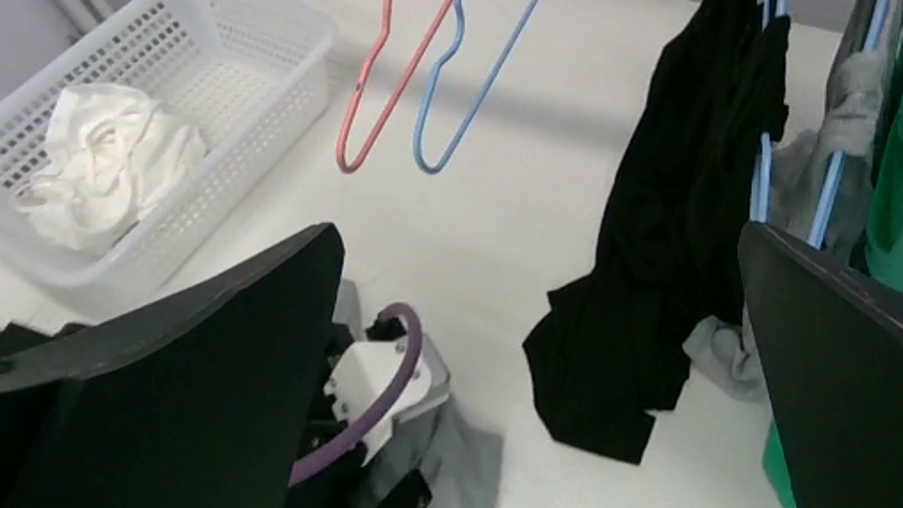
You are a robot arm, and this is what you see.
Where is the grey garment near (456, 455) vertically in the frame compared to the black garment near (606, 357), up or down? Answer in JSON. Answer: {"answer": "down"}
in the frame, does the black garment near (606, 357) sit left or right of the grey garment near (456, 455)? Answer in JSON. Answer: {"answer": "right"}
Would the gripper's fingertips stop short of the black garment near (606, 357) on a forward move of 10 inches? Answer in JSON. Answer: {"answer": false}
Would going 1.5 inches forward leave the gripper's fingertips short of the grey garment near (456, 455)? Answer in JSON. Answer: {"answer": true}
